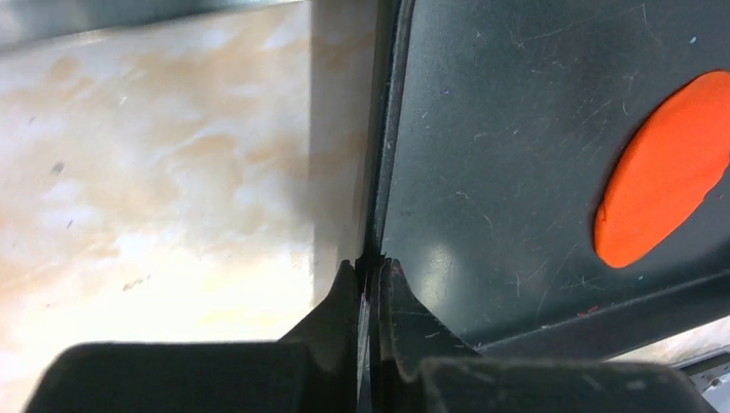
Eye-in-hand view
Please tell me the depth of the spot at pixel (463, 216) as seen from the camera. Answer in millimetres. A rough figure will do. Tell me briefly.
=> Estimated at 175 mm.
Tell me the distance from the viewpoint to the spot at pixel (649, 152). Answer in millimetres. A rough figure will do. Tell me briefly.
=> About 191 mm.
Identify whichever of the spot at pixel (185, 314) and the spot at pixel (435, 34) lies farther from the camera. Tell me briefly.
=> It's the spot at pixel (185, 314).
